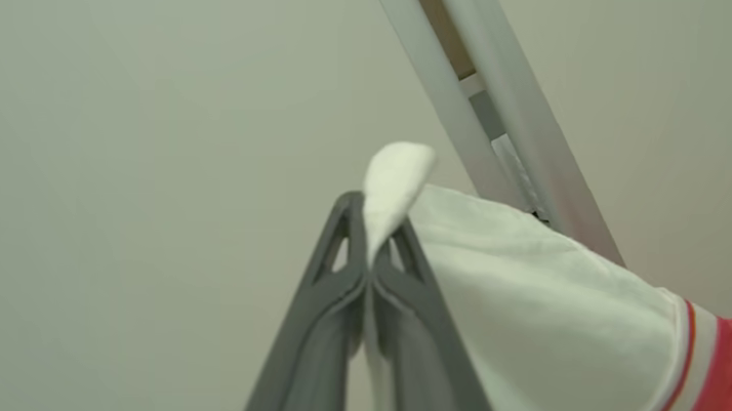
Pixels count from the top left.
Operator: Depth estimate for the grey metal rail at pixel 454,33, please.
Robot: Approximately 39.3 cm.
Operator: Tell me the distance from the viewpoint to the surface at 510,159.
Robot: Approximately 40.4 cm.
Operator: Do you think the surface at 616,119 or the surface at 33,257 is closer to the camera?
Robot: The surface at 33,257.
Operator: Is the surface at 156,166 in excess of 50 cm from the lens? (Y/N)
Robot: N.
